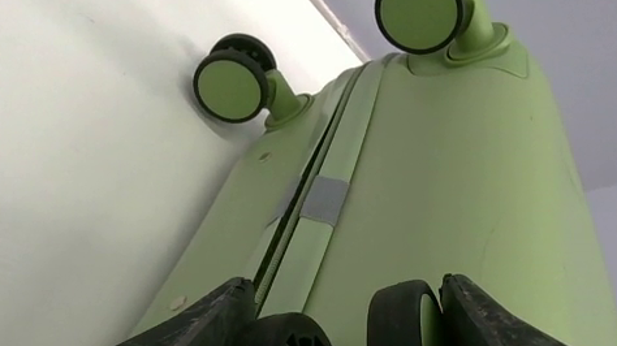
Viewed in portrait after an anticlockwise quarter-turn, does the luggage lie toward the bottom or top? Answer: top
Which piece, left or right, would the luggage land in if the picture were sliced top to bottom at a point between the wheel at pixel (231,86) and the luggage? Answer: right
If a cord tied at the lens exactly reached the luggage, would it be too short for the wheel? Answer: yes
